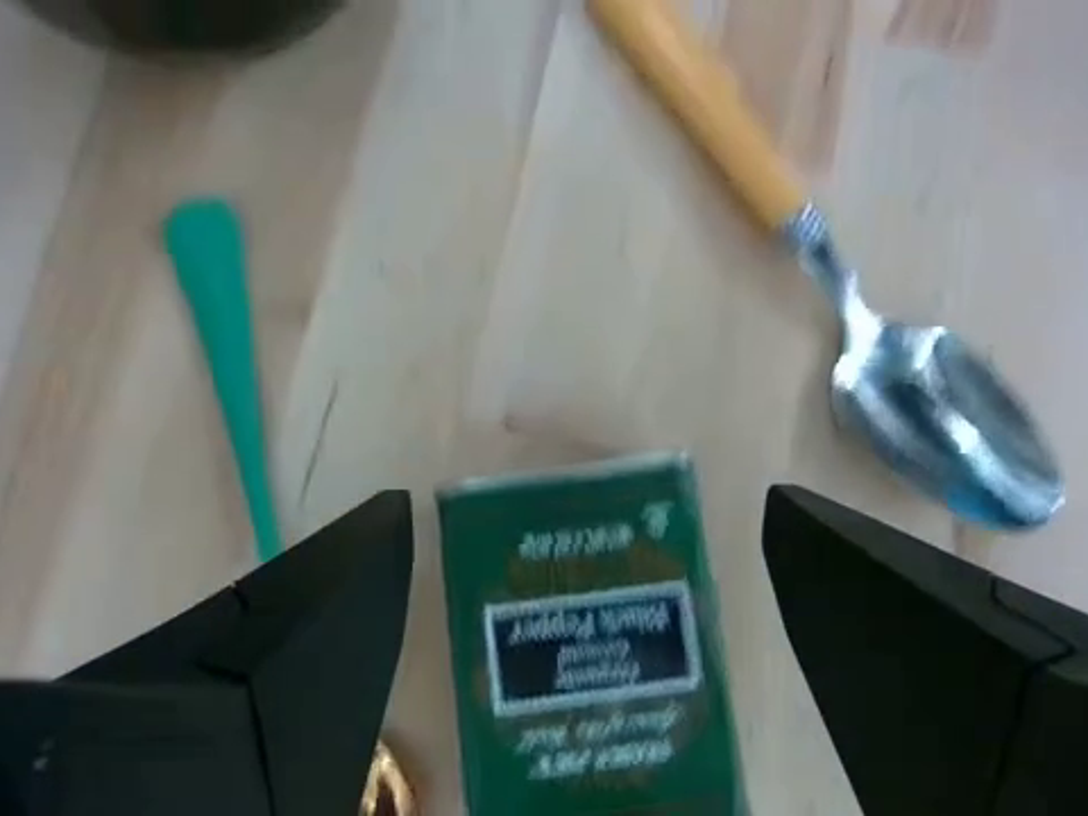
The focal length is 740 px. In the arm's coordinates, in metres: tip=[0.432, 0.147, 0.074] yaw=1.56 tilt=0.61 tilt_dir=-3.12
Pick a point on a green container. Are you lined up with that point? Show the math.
Green container: pixel (597, 728)
Spot straight below the gripper: (591, 548)
Offset right in the picture ≈ 0.001 m
Offset up in the picture ≈ -0.036 m
Picture right, in the arm's axes = (cos(yaw), sin(yaw)) = (cos(1.56), sin(1.56)) = (0.011, 1.000)
Picture up, in the arm's axes = (-sin(yaw), cos(yaw)) = (-1.000, 0.011)
Move = offset right · picture right + offset up · picture up = 0.001 · (0.011, 1.000) + (-0.036) · (-1.000, 0.011) = (0.036, 0.001) m
New position = tip + move = (0.432, 0.147) + (0.036, 0.001) = (0.468, 0.148) m
Distance to move = √(0.036² + 0.001²) = 0.036 m
Lined up (within 0.02 m)? 0.036 ≥ 0.02, so no
